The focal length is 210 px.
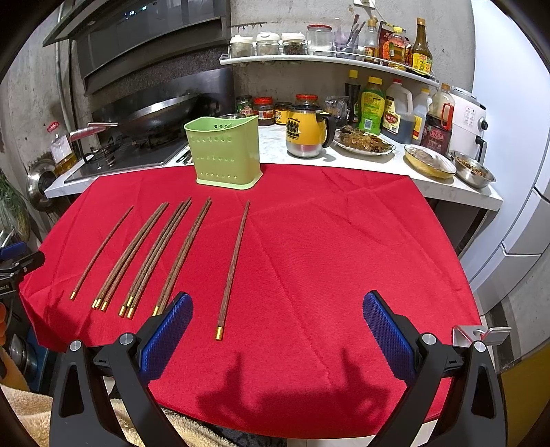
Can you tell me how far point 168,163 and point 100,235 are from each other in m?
0.313

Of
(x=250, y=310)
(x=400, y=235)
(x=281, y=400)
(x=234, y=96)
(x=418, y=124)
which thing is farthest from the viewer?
(x=234, y=96)

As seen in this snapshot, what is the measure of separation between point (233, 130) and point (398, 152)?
56.3 cm

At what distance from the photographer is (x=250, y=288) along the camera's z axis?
0.258 metres

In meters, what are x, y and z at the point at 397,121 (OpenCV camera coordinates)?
(0.456, -0.431, 0.625)

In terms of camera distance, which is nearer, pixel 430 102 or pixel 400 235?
pixel 400 235

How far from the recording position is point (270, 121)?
29.85 inches

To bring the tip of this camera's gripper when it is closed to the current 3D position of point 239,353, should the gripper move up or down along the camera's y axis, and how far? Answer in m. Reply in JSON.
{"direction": "down", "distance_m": 0.090}

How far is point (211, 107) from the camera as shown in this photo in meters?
0.774

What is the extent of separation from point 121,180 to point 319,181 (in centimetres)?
56.7

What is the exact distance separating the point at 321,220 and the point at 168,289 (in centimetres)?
25.7

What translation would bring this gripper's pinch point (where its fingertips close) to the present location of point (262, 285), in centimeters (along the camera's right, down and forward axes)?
(-1.9, 2.7, 13.2)

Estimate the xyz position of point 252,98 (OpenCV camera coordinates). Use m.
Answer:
(-0.102, -0.563, 0.742)

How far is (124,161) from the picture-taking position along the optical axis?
593mm

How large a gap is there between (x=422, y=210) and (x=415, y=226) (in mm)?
63

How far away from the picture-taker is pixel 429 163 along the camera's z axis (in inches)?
18.47

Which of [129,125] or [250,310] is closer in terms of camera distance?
[250,310]

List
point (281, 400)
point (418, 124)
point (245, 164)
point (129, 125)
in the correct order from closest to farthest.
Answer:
point (281, 400)
point (245, 164)
point (129, 125)
point (418, 124)

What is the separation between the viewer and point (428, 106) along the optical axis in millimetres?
545

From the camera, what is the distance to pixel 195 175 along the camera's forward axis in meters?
0.472

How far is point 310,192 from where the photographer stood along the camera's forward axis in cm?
40.3

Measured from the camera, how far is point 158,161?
0.545 metres

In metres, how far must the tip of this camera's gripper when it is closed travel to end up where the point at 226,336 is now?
0.127

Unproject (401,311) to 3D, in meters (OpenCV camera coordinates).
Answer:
(0.157, 0.096, 0.222)

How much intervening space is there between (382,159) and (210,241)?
0.522 metres

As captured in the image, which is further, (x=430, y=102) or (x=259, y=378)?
(x=430, y=102)

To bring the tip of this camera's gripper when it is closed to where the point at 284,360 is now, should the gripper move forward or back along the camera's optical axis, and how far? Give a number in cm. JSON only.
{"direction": "forward", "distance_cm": 6.4}
